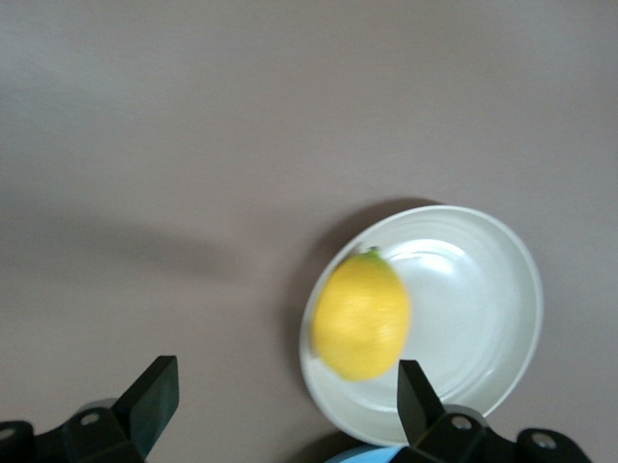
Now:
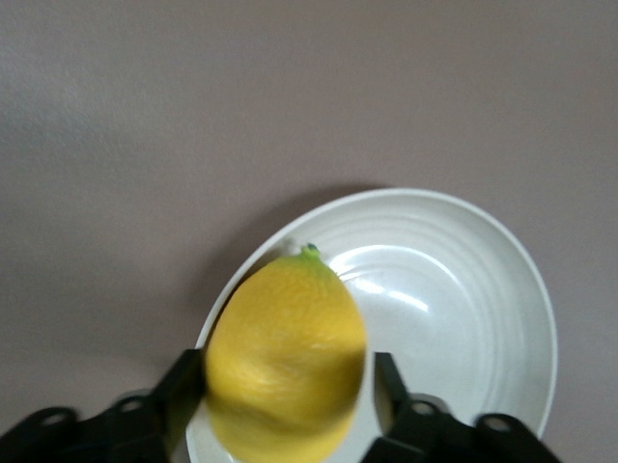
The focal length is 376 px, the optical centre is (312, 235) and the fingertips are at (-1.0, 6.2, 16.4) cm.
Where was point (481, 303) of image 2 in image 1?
[487, 273]
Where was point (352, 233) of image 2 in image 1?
[398, 233]
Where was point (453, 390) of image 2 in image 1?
[469, 332]
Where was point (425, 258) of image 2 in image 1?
[448, 246]
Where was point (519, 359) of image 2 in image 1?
[514, 310]
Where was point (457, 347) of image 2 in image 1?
[470, 304]
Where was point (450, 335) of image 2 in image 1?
[466, 295]
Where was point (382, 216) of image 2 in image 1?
[418, 221]
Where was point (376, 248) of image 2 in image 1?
[414, 241]
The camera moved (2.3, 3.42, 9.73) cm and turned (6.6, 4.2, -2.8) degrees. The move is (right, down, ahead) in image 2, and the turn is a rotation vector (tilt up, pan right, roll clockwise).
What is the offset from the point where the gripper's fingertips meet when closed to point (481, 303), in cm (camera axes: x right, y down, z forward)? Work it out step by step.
Match in image 1: (487, 273)
Lens distortion: small
With the camera's turn undone = (487, 273) rotated by (-6.6, -4.2, 2.8) degrees = (454, 323)
Parallax in x = 454 - 481 = -27 px
Pixels from centre = 454 - 312 = 142 px
Depth = (focal length * move right - pixels from centre * move ahead) / parallax = (376 * 2.3 - 142 * 9.73) / (-27) = (864.8 - 1381.66) / (-27) = -516.86 / (-27) = 19.1 cm
Right of the camera = (x - centre x) * depth / focal length = (481 - 312) * 19.1 / 376 = 8.6 cm
Down from the camera = (y - centre y) * depth / focal length = (303 - 235) * 19.1 / 376 = 3.5 cm
From the fingertips = (right, down, depth) - fingertips = (8.6, 3.5, 19.1) - (-1.0, 6.2, 16.4) = (9.6, -2.7, 2.7) cm
Is that point where the fingertips would close? no
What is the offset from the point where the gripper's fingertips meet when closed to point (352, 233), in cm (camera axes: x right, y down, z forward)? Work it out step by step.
Match in image 1: (398, 233)
Lens distortion: small
With the camera's turn undone = (398, 233) rotated by (-6.6, -4.2, 2.8) degrees = (369, 280)
Parallax in y = 280 - 233 = 47 px
Pixels from centre = 280 - 235 = 45 px
Depth = (focal length * move down - pixels from centre * move ahead) / parallax = (376 * 3.42 - 45 * 9.73) / 47 = (1285.92 - 437.85) / 47 = 848.07 / 47 = 18.0 cm
Right of the camera = (x - centre x) * depth / focal length = (352 - 312) * 18.0 / 376 = 1.9 cm
Down from the camera = (y - centre y) * depth / focal length = (233 - 235) * 18.0 / 376 = -0.1 cm
From the fingertips = (right, down, depth) - fingertips = (1.9, -0.1, 18.0) - (-1.0, 6.2, 16.4) = (2.9, -6.3, 1.6) cm
Is that point where the fingertips would close? no
